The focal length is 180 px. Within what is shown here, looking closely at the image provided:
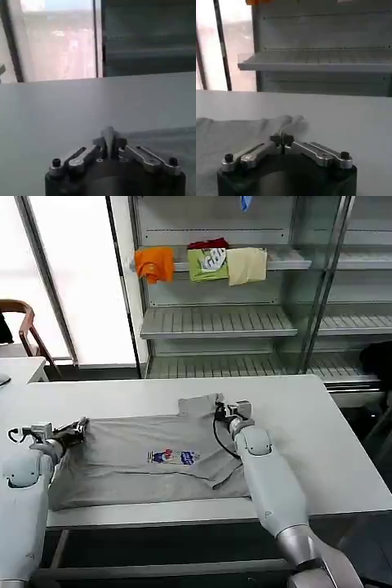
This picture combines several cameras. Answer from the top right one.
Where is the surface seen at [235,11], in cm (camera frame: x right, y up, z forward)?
(-47.9, 70.8, 141.1)

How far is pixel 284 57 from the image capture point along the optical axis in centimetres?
101.0

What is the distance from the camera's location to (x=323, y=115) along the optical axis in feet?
0.909

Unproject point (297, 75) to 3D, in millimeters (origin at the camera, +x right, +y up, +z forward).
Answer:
(21, 162, 1287)

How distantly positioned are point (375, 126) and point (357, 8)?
3.483 feet

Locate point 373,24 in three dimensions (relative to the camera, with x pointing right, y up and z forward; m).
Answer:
(0.478, 0.446, 1.120)

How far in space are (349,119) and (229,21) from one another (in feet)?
4.968

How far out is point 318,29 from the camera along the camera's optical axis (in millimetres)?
1176

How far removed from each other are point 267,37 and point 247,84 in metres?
0.575

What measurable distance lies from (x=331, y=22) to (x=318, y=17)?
9.2 centimetres

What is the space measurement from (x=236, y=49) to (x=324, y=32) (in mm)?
804

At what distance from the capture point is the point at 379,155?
0.195 metres

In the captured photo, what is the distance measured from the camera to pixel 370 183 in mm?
162

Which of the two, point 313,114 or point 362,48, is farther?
point 362,48

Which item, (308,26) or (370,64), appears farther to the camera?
(308,26)

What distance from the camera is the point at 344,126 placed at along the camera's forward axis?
0.247 metres

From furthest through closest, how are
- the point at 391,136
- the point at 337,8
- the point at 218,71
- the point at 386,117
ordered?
the point at 218,71 > the point at 337,8 > the point at 386,117 > the point at 391,136

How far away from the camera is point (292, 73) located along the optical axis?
1.285 meters

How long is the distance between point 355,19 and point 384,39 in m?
0.221

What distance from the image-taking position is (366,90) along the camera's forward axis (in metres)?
1.255

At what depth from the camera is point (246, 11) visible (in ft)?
4.562

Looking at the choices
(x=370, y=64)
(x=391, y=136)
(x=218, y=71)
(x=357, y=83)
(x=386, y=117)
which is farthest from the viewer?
(x=218, y=71)

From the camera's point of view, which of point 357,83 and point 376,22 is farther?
point 357,83
